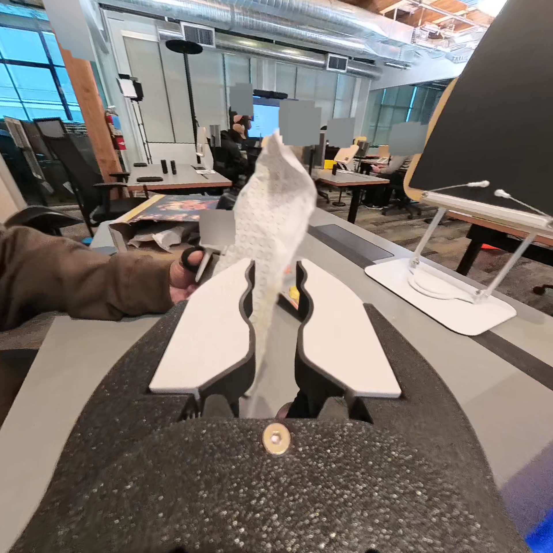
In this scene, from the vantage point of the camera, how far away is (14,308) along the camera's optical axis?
326mm

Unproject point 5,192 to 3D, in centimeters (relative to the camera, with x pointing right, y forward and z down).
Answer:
(-347.3, 296.8, -107.4)

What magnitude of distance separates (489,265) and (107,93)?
23.834 ft

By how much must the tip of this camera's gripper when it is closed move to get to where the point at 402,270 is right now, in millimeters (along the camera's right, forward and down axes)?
(281, 373, -6)

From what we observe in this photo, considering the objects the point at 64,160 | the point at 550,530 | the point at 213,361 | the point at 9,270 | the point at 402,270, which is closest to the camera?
the point at 213,361

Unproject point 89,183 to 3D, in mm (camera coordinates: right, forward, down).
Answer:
(-1586, 1964, -789)

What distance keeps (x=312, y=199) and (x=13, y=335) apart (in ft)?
6.70

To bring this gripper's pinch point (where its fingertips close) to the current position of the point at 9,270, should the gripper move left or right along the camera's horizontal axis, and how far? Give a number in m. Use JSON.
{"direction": "left", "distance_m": 0.361}

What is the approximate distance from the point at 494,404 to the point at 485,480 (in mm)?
314

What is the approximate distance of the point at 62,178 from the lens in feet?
12.83

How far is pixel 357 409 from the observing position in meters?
0.06

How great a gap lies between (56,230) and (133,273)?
0.36 meters

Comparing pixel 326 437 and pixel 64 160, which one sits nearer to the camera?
pixel 326 437

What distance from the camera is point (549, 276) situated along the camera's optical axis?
2280 mm

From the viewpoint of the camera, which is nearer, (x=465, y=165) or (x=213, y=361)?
(x=213, y=361)

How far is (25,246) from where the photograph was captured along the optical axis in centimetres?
32.3

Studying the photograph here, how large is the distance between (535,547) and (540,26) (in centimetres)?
63.8

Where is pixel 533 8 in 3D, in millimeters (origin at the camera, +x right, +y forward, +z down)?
(402, 363, -420)

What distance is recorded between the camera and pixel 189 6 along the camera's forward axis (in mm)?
3802

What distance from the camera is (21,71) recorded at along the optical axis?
407.6cm

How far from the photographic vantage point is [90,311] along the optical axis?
0.35 m

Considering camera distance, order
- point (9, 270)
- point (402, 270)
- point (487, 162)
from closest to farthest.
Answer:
1. point (9, 270)
2. point (487, 162)
3. point (402, 270)

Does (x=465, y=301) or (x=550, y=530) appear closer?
(x=550, y=530)

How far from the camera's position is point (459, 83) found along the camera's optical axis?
0.43 metres

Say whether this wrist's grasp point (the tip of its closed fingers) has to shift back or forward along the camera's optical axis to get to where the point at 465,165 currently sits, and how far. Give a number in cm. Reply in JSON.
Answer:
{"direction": "forward", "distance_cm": 27.2}

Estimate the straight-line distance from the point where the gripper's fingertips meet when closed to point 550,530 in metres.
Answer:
0.29

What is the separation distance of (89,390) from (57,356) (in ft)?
0.28
